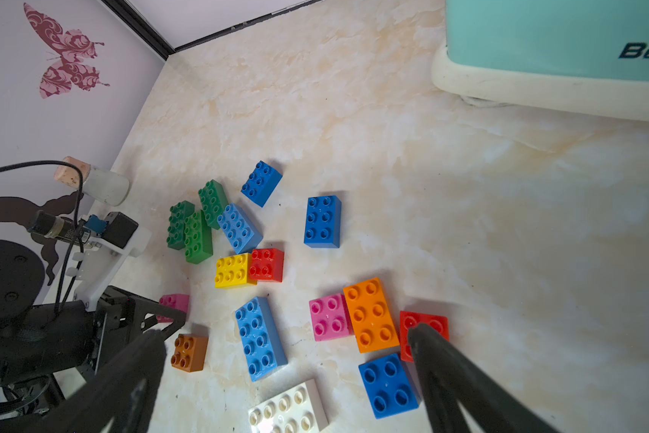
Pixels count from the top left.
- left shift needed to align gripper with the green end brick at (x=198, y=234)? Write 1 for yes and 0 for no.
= 1
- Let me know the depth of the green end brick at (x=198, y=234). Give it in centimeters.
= 36.1
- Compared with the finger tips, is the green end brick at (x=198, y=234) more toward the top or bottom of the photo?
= top
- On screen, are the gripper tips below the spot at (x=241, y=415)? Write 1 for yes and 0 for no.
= 0
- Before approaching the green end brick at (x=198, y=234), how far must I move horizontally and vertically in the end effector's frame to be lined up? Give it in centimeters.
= left: 12.9, down: 11.5
